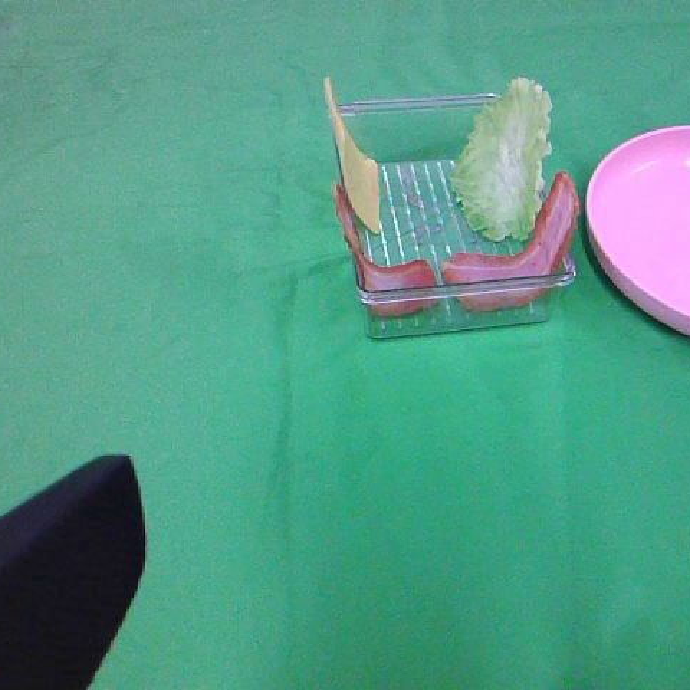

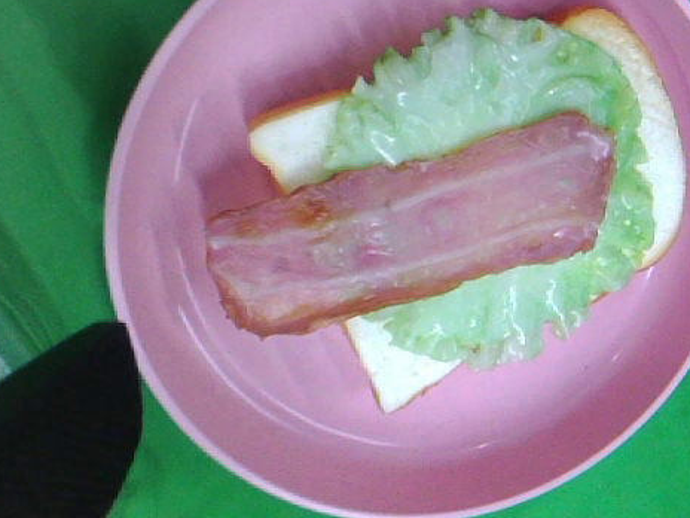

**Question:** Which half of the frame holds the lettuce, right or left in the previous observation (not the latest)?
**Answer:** right

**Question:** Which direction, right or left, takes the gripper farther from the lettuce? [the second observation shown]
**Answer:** left

